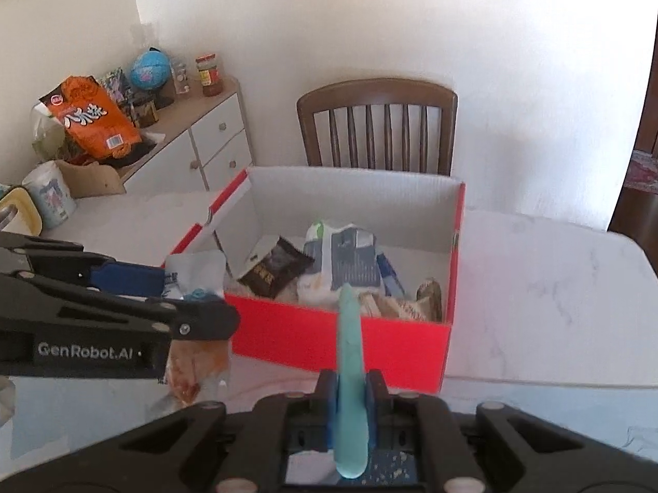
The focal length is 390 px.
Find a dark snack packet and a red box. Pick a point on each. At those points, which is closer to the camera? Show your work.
Dark snack packet: at (284, 264), depth ≈ 39.6 cm
Red box: at (413, 212), depth ≈ 46.0 cm
Depths: 39.6 < 46.0
Closer to the camera: dark snack packet
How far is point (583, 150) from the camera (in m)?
1.010
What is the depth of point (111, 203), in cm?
69.2
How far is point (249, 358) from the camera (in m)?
0.399
